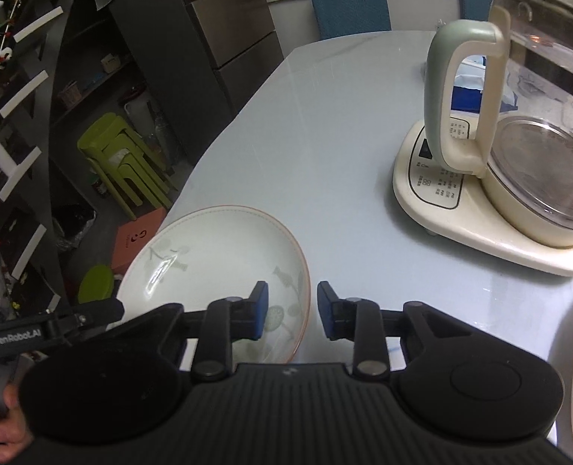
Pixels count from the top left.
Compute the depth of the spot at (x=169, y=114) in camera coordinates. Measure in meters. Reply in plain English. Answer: That's 1.41 m.
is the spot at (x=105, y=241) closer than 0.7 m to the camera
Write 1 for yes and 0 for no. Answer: 0
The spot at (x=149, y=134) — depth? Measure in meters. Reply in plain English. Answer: The spot at (x=149, y=134) sits about 1.76 m away.
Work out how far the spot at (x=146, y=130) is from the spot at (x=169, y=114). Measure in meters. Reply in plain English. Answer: It comes to 0.55 m.
